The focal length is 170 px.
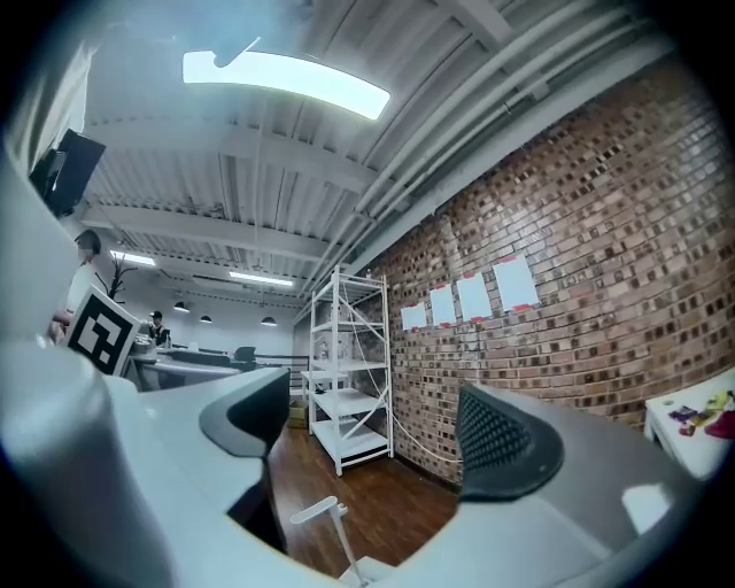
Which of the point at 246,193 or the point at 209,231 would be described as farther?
the point at 209,231

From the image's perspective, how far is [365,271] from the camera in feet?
8.329

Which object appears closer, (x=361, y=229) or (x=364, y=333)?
(x=361, y=229)

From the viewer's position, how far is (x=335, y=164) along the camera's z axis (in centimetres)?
144.5

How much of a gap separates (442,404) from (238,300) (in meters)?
5.968

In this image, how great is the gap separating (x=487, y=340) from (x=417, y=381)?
2.363ft

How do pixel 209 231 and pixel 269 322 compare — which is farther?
pixel 269 322

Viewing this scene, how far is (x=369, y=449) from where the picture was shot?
1.309 m

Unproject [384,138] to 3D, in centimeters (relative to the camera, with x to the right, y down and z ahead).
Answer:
(15.3, -140.1, 133.2)

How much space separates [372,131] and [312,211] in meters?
1.330

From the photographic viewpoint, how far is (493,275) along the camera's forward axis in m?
0.974

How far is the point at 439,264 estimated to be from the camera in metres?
1.380

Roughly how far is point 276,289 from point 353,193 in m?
3.929

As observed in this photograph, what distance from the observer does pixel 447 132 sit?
0.930 metres

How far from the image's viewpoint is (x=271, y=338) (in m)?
5.000

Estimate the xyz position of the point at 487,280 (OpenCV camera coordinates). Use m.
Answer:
(0.779, -0.046, 1.004)

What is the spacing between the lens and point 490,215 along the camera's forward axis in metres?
1.012
